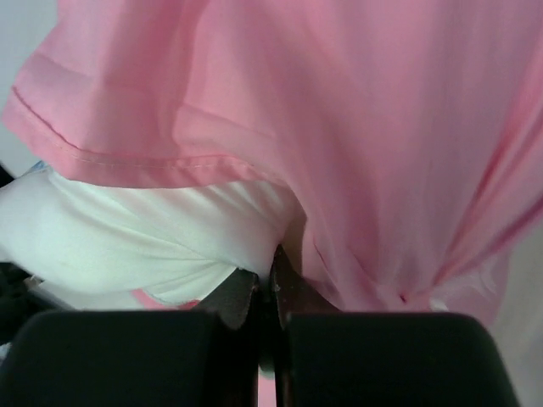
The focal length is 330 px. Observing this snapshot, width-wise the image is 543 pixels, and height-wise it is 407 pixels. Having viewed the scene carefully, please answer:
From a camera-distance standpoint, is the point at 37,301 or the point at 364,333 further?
the point at 37,301

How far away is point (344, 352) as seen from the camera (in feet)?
0.102

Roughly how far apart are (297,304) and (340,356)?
5.1 centimetres

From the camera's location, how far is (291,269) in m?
0.110

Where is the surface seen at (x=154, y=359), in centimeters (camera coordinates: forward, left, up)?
(3.1, 1.1, -1.5)

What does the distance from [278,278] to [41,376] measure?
74mm

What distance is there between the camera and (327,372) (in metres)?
0.030

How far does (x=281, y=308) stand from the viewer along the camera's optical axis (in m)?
0.078

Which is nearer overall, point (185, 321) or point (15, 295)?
point (185, 321)

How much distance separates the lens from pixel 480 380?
2.9cm

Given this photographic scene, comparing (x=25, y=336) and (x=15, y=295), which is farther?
(x=15, y=295)

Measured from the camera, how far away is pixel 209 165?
172mm

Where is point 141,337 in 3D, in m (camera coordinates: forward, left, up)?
(0.032, 0.013, -0.013)

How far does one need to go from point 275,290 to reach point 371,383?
63 millimetres

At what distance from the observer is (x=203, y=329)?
0.117 feet

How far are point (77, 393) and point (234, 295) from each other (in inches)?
2.35

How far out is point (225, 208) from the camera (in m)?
0.167
